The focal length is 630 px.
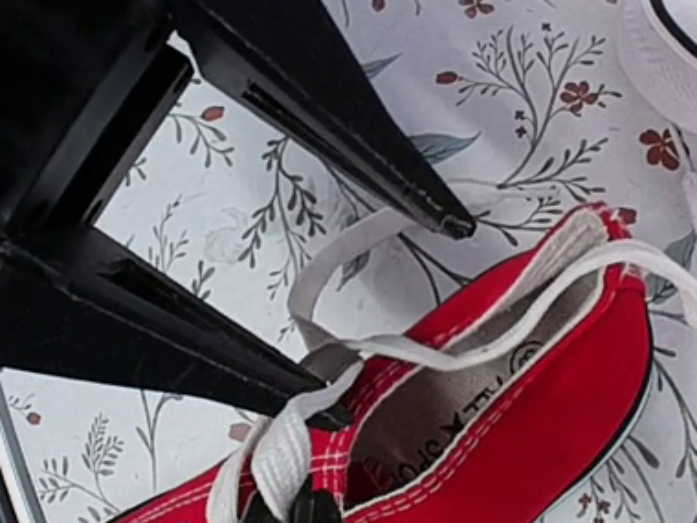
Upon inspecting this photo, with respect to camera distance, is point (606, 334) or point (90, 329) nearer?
point (90, 329)

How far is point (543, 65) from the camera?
214 millimetres

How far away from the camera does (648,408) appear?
0.173m

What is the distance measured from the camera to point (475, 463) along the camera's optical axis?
13.5 centimetres

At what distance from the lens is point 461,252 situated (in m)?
0.206

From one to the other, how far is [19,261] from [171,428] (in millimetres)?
143

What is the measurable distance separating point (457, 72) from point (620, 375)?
0.130 metres

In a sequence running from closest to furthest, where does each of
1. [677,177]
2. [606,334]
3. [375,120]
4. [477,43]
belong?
[375,120]
[606,334]
[677,177]
[477,43]

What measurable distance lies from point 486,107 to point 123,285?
0.152 m

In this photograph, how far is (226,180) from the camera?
24.4 centimetres

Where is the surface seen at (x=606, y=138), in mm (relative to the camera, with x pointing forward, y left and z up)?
(199, -89, 40)

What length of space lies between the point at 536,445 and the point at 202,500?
0.083 meters

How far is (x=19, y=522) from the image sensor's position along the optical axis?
0.253m

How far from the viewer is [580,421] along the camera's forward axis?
142mm

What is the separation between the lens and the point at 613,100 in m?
0.202

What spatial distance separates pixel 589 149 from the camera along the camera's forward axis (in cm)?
20.0

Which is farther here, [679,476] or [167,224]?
[167,224]

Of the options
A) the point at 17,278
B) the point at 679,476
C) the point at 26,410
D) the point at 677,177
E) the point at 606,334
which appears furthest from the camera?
the point at 26,410

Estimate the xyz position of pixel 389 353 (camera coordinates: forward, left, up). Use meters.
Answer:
(0.130, -0.009, -0.019)

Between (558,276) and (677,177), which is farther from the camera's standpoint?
(677,177)

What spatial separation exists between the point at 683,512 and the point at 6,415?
27.8cm

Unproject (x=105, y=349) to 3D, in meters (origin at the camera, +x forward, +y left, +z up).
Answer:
(0.105, 0.043, -0.016)

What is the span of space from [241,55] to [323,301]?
0.409ft
